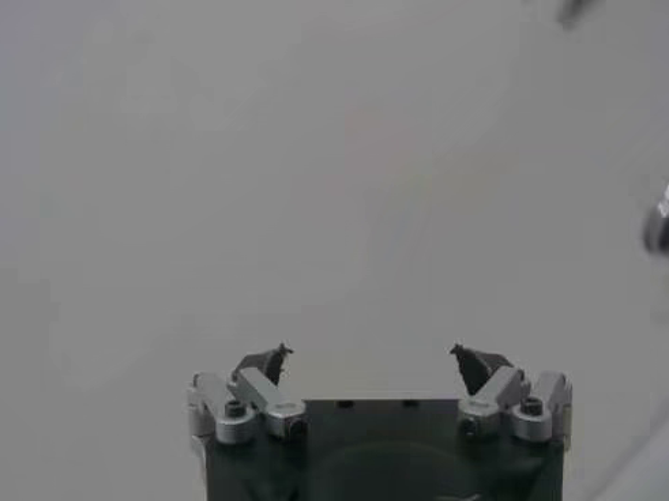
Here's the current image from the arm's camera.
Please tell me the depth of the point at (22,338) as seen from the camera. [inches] 26.4 in
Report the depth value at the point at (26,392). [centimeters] 66.4 cm
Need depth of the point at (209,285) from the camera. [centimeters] 64.5 cm
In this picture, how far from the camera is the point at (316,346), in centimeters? 62.7 cm
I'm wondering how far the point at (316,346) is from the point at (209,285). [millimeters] 176 mm
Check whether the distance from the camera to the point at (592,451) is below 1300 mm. Yes
